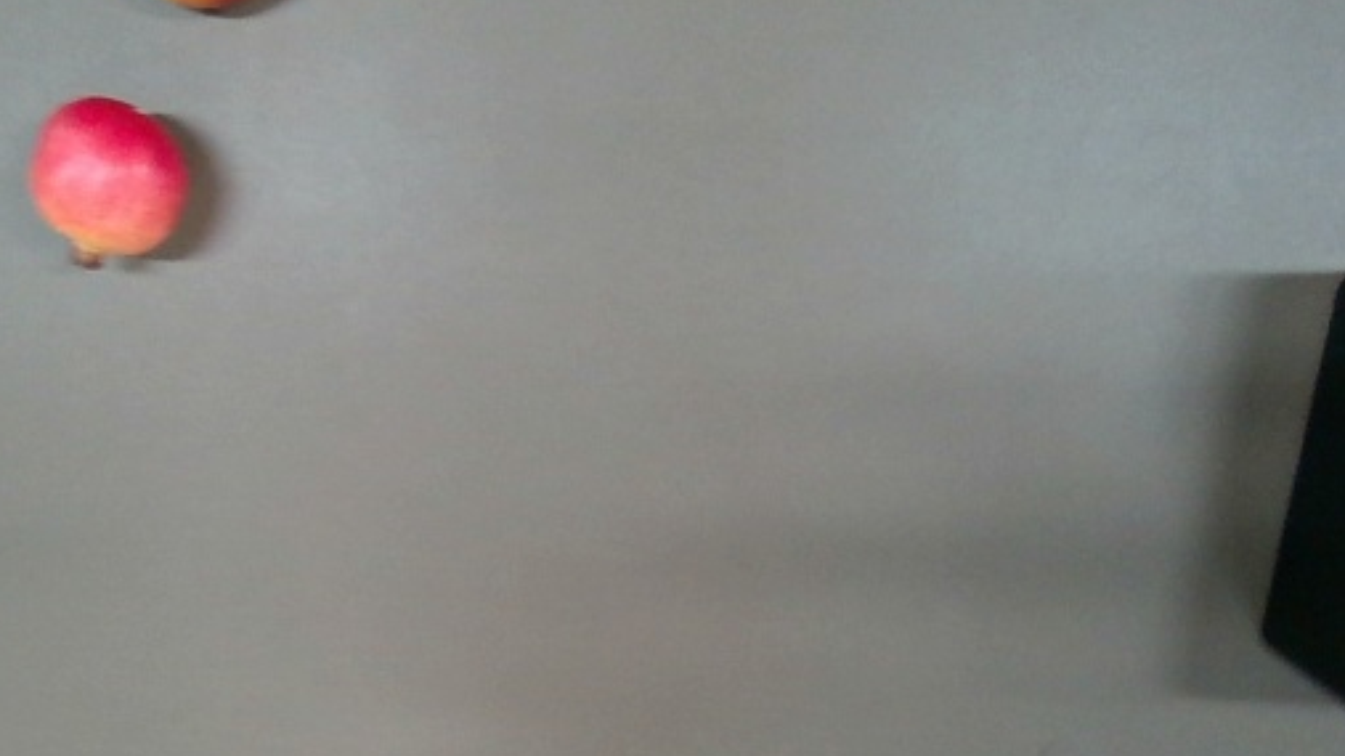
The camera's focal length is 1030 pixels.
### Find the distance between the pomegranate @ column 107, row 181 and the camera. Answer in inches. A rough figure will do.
Around 20 in

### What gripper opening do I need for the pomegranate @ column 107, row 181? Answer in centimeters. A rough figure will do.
Around 8 cm

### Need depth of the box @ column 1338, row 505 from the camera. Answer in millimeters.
Around 551 mm

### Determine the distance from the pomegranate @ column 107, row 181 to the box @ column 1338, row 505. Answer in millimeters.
Around 670 mm

